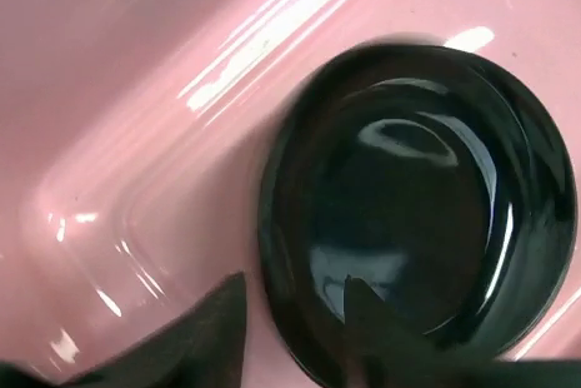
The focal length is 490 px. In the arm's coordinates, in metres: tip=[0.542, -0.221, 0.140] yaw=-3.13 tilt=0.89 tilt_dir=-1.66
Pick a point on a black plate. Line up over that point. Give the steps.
Black plate: pixel (419, 175)
Going straight down, the gripper lands at: (285, 272)
Error right in the picture: about 0.063 m
Error up in the picture: about 0.043 m
Picture right, in the arm's axes = (cos(yaw), sin(yaw)) = (cos(-3.13), sin(-3.13)) = (-1.000, -0.012)
Picture up, in the arm's axes = (-sin(yaw), cos(yaw)) = (0.012, -1.000)
Move = error right * picture right + error up * picture up = 0.063 * (-1.000, -0.012) + 0.043 * (0.012, -1.000) = (-0.062, -0.044) m
New position = tip + move = (0.542, -0.221) + (-0.062, -0.044) = (0.480, -0.265) m
Length of the move = sqrt((-0.062)^2 + (-0.044)^2) = 0.076 m
Lined up already (within 0.02 m)? 0.076 >= 0.02, so no
